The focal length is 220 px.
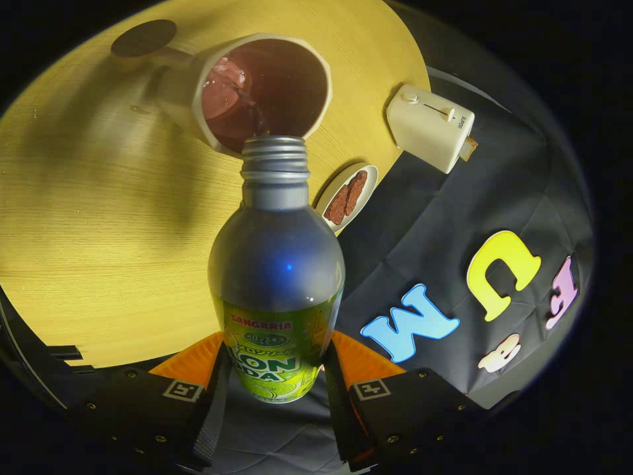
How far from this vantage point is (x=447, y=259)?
66.6 cm

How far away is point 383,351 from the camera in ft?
2.382

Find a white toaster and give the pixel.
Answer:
[428, 126]

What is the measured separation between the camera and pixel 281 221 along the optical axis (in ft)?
0.258

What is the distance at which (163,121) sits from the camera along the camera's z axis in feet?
0.433

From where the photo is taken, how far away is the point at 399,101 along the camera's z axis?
334 millimetres

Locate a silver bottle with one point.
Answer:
(276,264)

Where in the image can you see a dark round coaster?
(144,37)

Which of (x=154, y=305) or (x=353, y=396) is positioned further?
(x=154, y=305)

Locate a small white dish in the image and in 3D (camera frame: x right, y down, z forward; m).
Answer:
(347, 196), at (0.074, -0.108, 0.495)

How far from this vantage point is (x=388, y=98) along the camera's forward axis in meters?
0.364

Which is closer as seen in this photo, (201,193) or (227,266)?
(227,266)

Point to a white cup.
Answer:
[182,92]

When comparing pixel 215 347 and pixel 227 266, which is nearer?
pixel 227 266

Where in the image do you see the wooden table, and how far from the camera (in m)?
(103, 230), 0.141 m

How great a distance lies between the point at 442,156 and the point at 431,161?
87mm

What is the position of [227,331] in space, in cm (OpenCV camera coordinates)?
(-4.1, 5.2, 8.8)

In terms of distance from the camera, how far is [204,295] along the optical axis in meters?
0.351

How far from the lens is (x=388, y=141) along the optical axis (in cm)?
49.7

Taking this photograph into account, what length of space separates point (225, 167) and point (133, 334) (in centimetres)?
37.5

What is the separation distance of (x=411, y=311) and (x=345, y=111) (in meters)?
0.741

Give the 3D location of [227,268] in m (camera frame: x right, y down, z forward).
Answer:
(-0.034, 0.013, 0.076)

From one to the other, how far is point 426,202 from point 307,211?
2.419 feet
